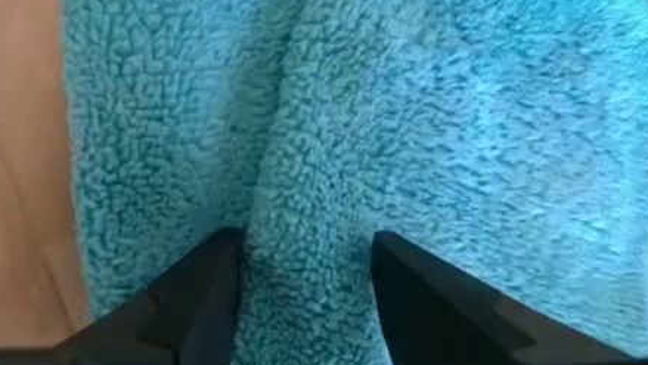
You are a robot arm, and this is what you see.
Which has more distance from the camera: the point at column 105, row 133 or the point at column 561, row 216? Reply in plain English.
The point at column 561, row 216, I'd say.
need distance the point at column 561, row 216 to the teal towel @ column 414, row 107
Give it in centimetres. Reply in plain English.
Close to 6.1 cm.
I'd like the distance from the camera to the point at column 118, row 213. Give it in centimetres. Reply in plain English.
The depth is 9.3 cm.
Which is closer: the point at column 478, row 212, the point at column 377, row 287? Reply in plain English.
The point at column 377, row 287 is closer to the camera.
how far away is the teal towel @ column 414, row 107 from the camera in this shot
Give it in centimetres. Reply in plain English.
It's 11.8 cm away.
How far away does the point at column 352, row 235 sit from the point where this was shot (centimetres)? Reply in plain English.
Its depth is about 11.2 cm.
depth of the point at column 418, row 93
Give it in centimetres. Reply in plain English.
About 11.9 cm.
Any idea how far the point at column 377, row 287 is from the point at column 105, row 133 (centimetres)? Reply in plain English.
They're about 6.6 cm apart.
